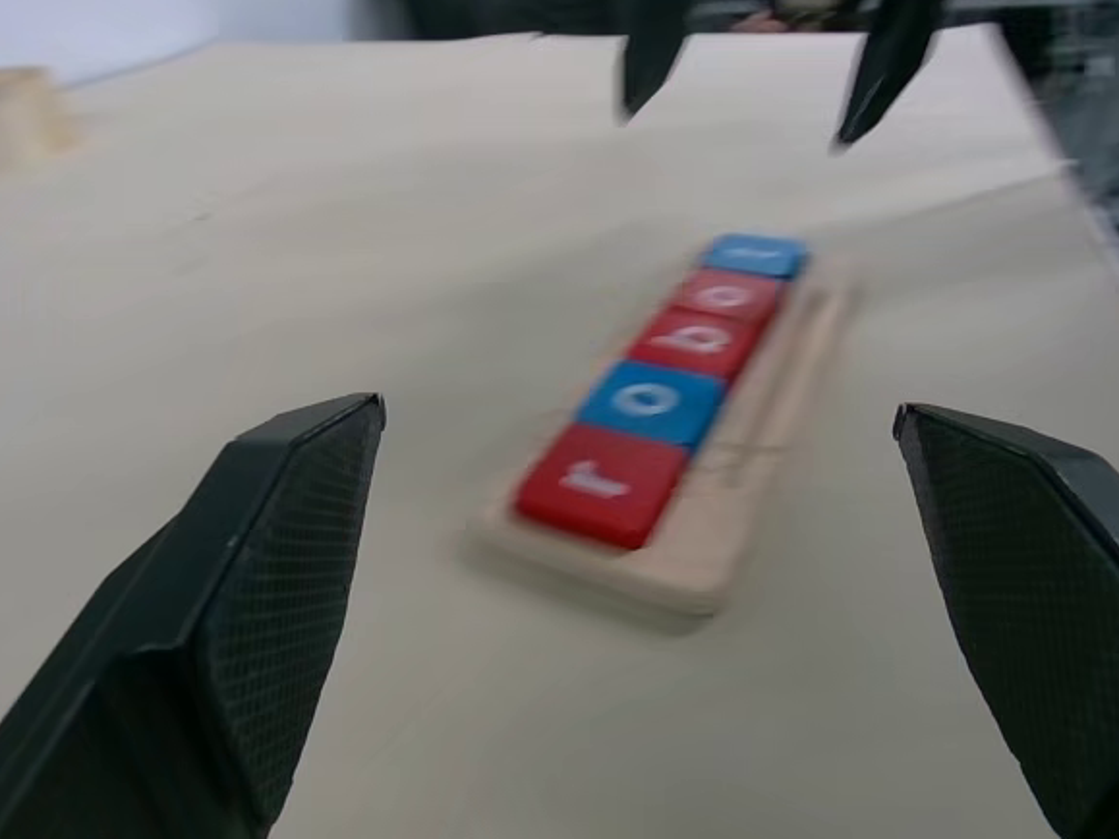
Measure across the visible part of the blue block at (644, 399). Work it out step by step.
Real size ≈ 3.1 cm
Endpoints: (597, 388), (714, 416)
Apparent size = sqrt((714 - 597)^2 + (416 - 388)^2) = 120 px
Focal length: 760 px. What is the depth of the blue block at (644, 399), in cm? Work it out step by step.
Distance = focal length * real size / apparent size = 760 * 3.1 / 120 = 19.6 cm
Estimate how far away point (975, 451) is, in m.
0.083
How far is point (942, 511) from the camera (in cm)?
9.1
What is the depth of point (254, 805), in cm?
6.5
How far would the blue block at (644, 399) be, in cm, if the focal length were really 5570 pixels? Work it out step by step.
Distance = focal length * real size / apparent size = 5570 * 3.1 / 120 = 143.9 cm
